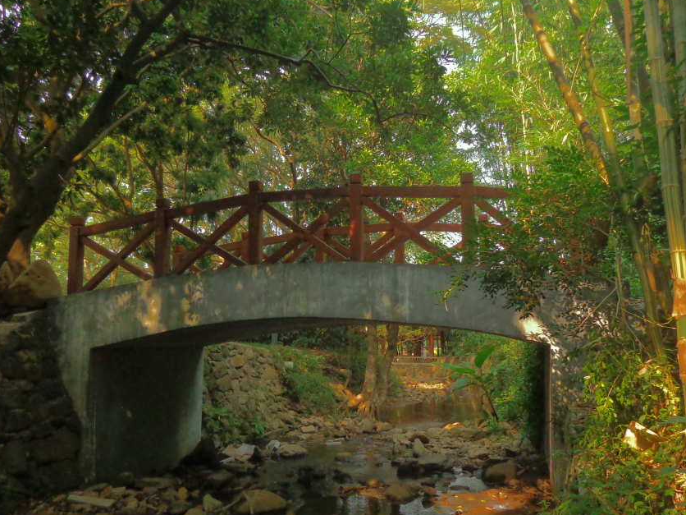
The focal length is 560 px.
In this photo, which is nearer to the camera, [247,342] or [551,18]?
[551,18]

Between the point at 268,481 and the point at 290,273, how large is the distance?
3.55 meters

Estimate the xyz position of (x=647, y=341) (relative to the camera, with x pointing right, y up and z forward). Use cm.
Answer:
(227, -63, 407)

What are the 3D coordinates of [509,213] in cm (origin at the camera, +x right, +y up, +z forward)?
(144, 37, 475)

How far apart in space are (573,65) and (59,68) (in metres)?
5.89

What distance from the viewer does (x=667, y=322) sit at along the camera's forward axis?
3610 millimetres

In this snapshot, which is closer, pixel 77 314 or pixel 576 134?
pixel 576 134

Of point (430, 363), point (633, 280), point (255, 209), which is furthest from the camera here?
point (430, 363)

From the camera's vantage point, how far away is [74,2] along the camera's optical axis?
19.8 feet

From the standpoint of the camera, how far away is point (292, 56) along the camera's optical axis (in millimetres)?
7429

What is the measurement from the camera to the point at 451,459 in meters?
9.11

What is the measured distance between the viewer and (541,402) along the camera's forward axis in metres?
7.49

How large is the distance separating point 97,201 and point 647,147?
38.9ft

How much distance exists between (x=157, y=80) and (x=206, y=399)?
6.16 m

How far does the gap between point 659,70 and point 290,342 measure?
1515 cm

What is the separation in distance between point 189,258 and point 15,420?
2.71 metres

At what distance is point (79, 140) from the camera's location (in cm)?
508

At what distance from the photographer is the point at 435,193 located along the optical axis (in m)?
5.99

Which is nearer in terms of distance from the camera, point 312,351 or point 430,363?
point 312,351

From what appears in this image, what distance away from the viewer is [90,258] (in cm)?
2129

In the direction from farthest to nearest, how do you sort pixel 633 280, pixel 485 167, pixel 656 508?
pixel 485 167 > pixel 633 280 > pixel 656 508

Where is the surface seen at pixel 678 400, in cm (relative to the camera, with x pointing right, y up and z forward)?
(212, -90, 342)

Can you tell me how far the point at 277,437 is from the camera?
1151 centimetres
